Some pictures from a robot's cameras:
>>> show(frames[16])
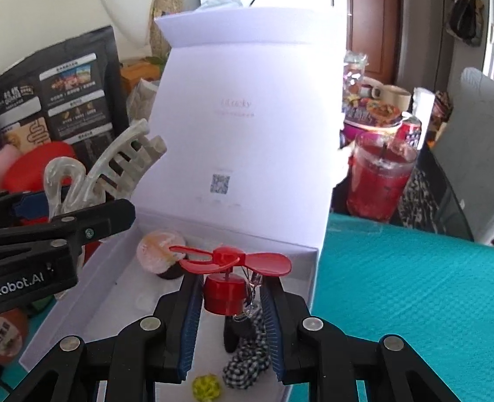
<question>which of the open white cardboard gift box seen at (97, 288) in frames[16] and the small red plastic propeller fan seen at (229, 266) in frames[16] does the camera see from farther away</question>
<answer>the open white cardboard gift box</answer>
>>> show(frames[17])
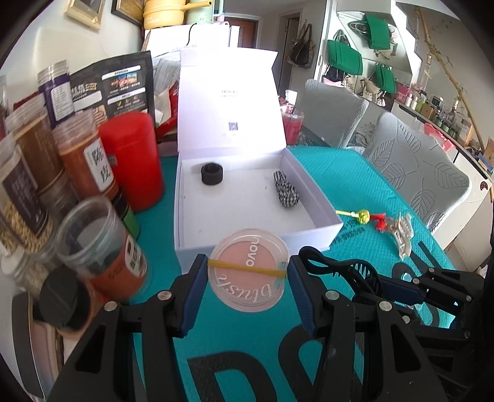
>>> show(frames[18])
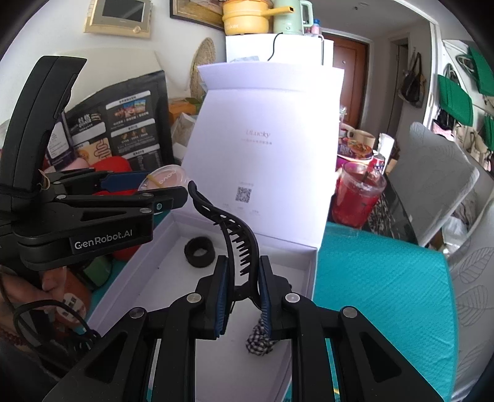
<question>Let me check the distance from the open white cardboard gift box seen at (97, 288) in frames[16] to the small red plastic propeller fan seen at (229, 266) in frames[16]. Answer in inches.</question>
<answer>9.1 inches</answer>
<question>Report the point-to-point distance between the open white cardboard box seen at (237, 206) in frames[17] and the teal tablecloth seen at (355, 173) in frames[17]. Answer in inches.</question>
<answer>13.8 inches</answer>
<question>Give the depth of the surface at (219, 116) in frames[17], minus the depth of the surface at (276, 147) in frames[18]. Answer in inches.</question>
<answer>4.2 inches</answer>
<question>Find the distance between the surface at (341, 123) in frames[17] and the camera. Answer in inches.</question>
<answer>29.5 inches</answer>
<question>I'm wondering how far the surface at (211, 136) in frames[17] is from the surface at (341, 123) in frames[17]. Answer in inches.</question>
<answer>27.9 inches</answer>
